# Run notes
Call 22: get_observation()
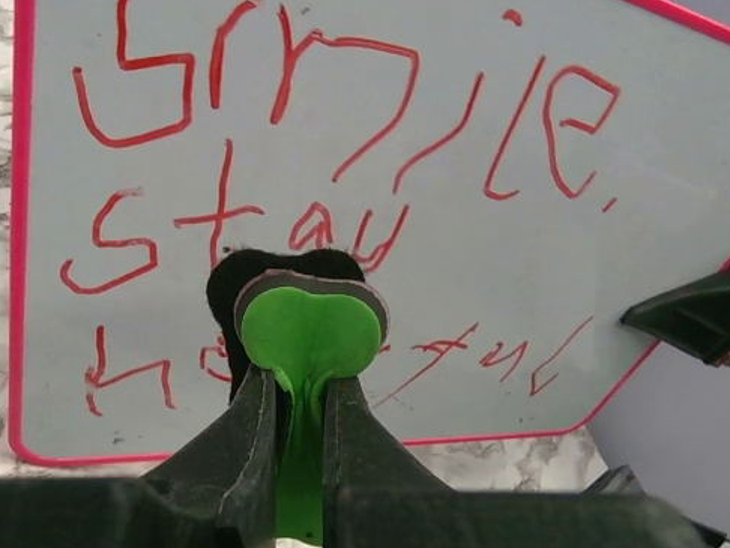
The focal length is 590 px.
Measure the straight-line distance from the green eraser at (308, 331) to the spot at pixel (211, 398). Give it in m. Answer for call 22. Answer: approx. 0.207 m
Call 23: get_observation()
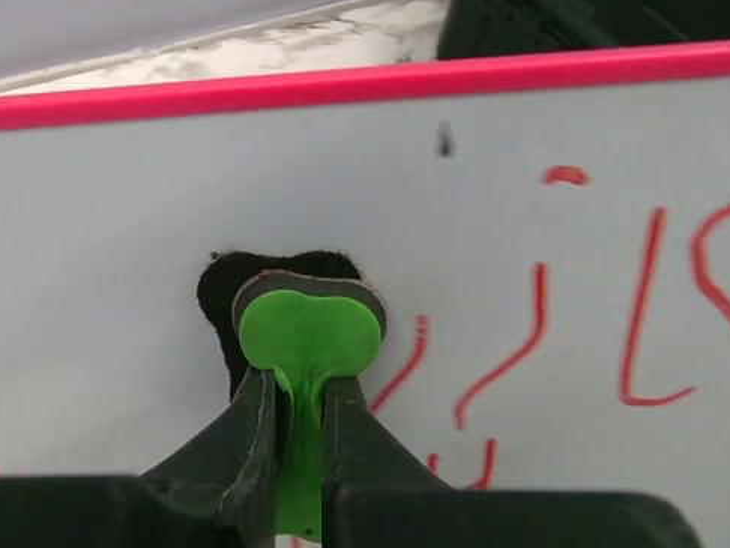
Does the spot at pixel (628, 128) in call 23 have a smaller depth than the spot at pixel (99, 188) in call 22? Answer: yep
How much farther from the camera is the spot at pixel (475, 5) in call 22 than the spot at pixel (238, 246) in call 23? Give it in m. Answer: 0.096 m
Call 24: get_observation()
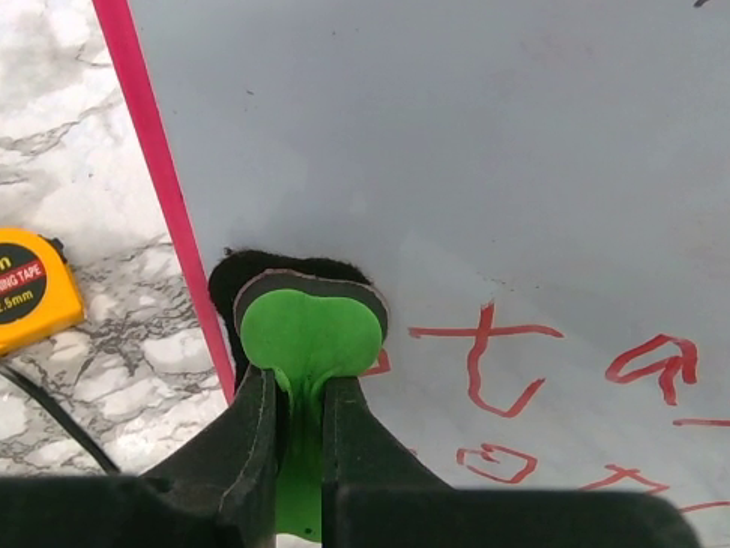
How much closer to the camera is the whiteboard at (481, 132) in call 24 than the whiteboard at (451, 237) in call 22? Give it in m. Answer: 0.195 m
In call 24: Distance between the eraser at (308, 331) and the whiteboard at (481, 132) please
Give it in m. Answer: approx. 0.054 m
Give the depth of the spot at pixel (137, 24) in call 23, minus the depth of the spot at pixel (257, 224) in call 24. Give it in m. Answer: 0.359 m
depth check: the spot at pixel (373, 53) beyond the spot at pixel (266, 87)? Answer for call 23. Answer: yep
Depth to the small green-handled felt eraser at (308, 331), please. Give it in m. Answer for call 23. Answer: approx. 0.126 m
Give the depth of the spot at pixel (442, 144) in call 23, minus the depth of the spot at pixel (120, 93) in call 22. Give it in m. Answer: -0.078 m
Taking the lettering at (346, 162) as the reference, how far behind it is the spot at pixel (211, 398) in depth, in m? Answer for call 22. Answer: approx. 0.061 m
